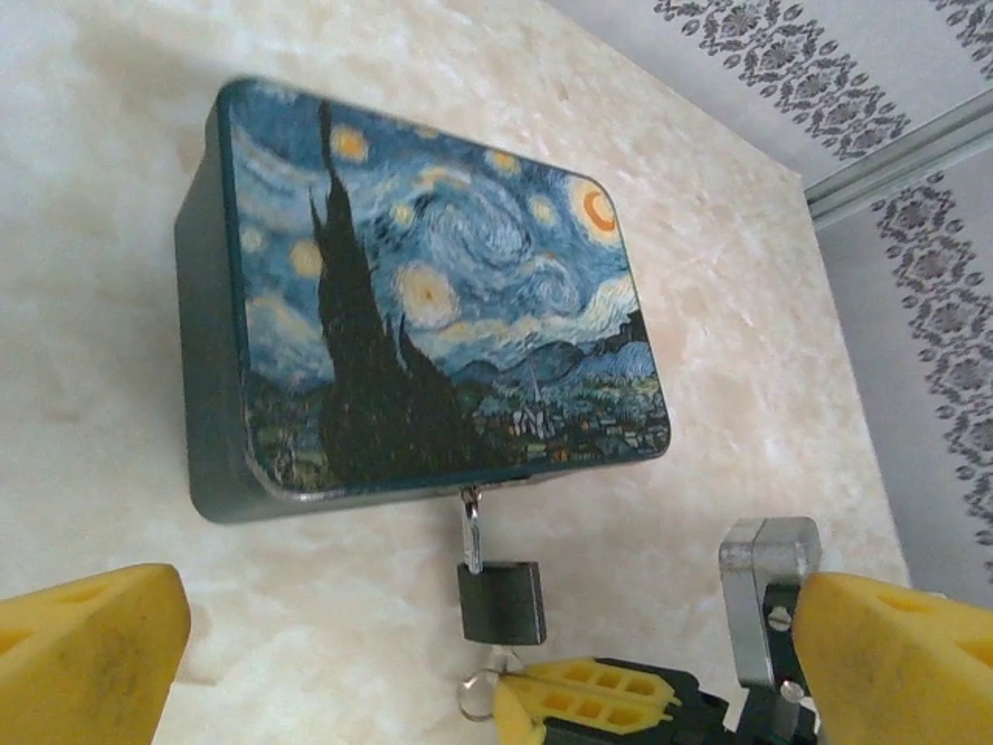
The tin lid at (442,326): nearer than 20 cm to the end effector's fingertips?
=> yep
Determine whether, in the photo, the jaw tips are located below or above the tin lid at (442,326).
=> below
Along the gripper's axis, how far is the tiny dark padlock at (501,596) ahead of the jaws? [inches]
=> 3.8 in
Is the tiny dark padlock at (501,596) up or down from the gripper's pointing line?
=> down
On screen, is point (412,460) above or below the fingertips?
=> above
